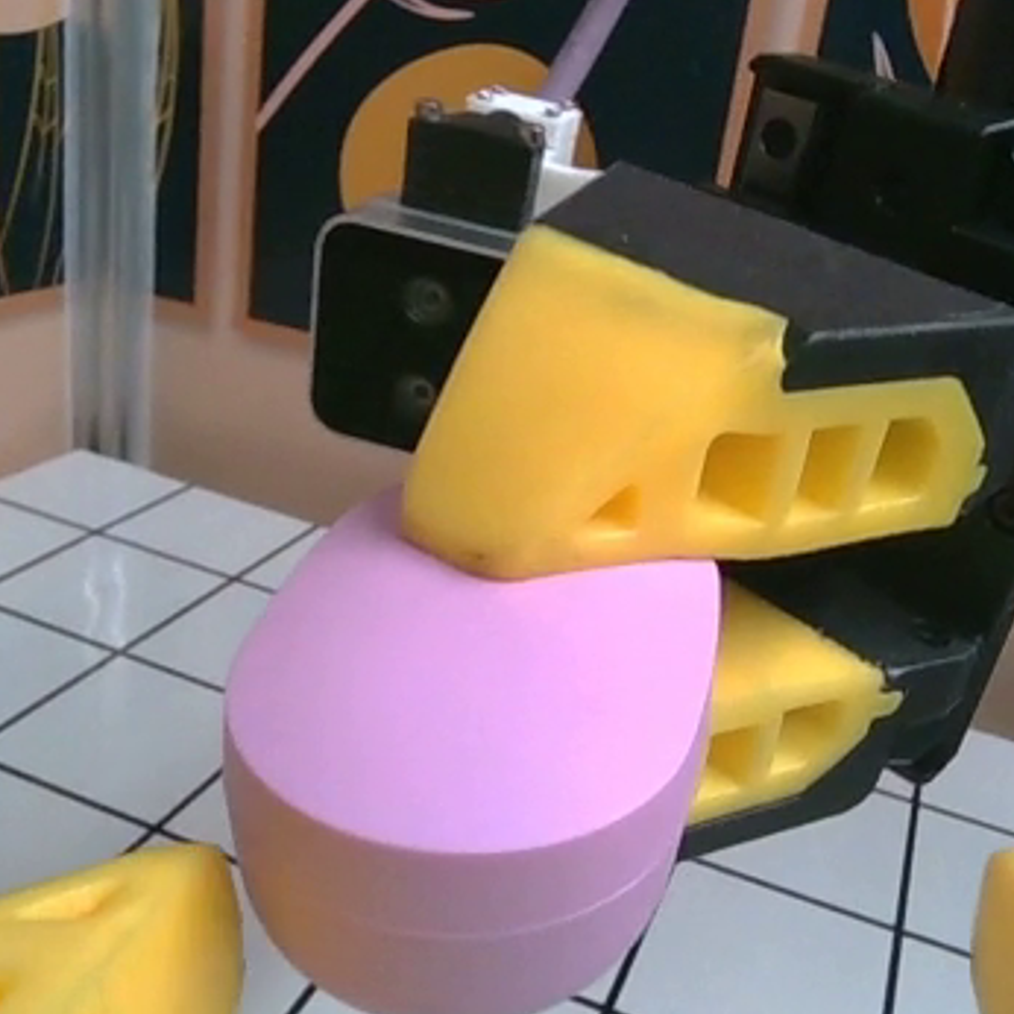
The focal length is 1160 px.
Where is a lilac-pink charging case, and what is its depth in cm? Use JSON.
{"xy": [461, 754], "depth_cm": 9.0}
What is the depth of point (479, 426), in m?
0.11
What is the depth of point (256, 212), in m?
0.78
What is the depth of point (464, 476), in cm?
11.0
